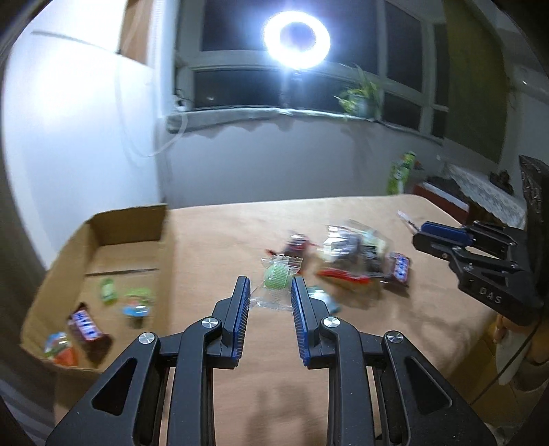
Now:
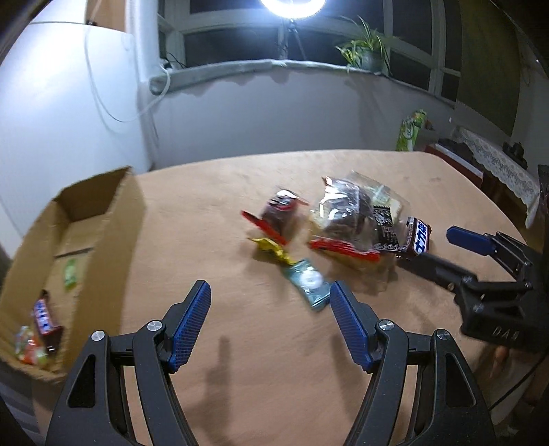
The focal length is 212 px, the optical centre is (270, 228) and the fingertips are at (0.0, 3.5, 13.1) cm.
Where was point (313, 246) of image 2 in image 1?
[320, 275]
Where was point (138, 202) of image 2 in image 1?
[172, 236]
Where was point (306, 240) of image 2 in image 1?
[314, 272]
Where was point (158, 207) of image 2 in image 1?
[187, 242]
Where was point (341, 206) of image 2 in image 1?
[340, 246]
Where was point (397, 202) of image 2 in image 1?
[383, 241]
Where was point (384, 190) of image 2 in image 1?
[373, 233]
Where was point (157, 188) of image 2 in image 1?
[184, 225]
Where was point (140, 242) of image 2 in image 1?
[177, 270]
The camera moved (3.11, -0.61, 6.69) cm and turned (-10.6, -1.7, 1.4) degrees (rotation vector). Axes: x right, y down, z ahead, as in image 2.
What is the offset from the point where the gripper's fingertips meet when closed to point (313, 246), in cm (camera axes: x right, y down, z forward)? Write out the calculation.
In image 1: (320, 275)
Lens distortion: too large to triangulate
Depth by eye ≈ 15.4 cm
Right of the camera = (x − centre x) × depth ÷ focal length = (313 − 270) × 15.4 ÷ 212 = 3.1 cm
Down from the camera = (y − centre y) × depth ÷ focal length = (246 − 228) × 15.4 ÷ 212 = 1.3 cm
Offset = (right, down, depth) − fingertips = (3.1, 1.3, 15.4) − (0.0, 3.5, 13.1) = (3.1, -2.2, 2.3) cm
Between the fingers? no
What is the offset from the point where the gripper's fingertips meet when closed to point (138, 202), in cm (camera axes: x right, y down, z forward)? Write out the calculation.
In image 1: (172, 236)
Lens distortion: too large to triangulate
Depth by eye ≈ 22.7 cm
Right of the camera ≈ -16.6 cm
Down from the camera ≈ -3.3 cm
Offset = (right, down, depth) − fingertips = (-16.6, -3.3, 22.7) − (0.0, 3.5, 13.1) = (-16.6, -6.8, 9.6) cm
Between the fingers? no
